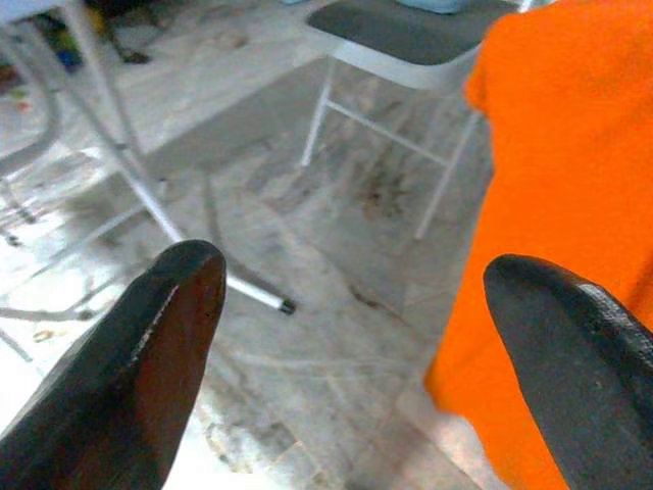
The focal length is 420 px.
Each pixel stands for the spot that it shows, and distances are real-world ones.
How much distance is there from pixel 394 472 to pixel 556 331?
2.426 ft

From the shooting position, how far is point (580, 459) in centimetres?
6.7

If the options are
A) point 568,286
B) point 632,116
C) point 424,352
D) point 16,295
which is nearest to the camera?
point 568,286

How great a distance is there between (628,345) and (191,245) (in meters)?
0.082

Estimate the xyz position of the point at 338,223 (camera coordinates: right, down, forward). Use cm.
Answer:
(1.8, -5.5, 103.5)

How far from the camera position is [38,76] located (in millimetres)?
651

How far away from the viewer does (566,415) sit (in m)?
0.071

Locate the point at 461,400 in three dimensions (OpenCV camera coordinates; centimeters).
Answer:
(21.8, 26.0, 68.8)

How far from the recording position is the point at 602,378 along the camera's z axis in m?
0.062

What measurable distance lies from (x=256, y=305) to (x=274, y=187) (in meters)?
0.365

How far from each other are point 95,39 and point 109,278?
597mm

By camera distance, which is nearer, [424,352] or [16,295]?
[424,352]

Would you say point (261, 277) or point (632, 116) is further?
point (261, 277)

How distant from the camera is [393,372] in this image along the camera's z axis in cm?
80.9

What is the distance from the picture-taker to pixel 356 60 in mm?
824

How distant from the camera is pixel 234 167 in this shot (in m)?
1.193

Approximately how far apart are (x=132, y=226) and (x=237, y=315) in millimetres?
419

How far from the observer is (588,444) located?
6.5cm

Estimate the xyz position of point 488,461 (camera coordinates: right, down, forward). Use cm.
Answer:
(26.7, 36.9, 70.1)

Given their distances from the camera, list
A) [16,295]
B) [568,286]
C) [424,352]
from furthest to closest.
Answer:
[16,295]
[424,352]
[568,286]

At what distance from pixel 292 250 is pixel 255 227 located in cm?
12.6

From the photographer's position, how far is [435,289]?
90.6cm
